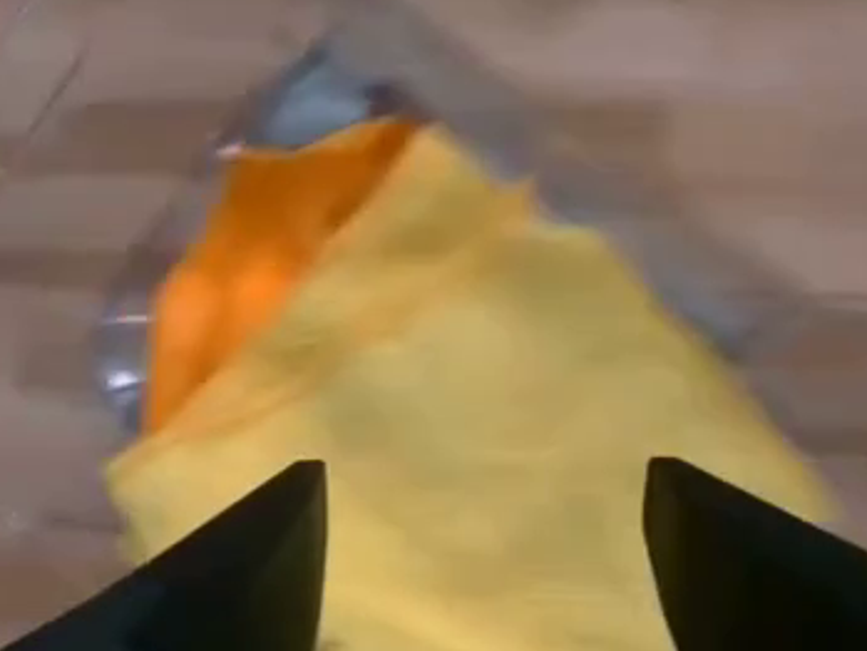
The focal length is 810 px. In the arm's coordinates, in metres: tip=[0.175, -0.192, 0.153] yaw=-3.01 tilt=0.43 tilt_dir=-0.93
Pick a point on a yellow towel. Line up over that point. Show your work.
Yellow towel: pixel (478, 403)
Spot straight below the gripper: (552, 427)
Error right in the image ~ -0.020 m
Error up in the image ~ 0.007 m
Image right, in the arm's axes = (cos(yaw), sin(yaw)) = (cos(-3.01), sin(-3.01)) = (-0.991, -0.131)
Image up, in the arm's axes = (-sin(yaw), cos(yaw)) = (0.131, -0.991)
Move = error right * image right + error up * image up = -0.020 * (-0.991, -0.131) + 0.007 * (0.131, -0.991) = (0.021, -0.004) m
New position = tip + move = (0.175, -0.192) + (0.021, -0.004) = (0.196, -0.196) m
Length of the move = sqrt(0.021**2 + (-0.004)**2) = 0.021 m
Lined up before moving (within 0.02 m)? 0.021 >= 0.02, so no
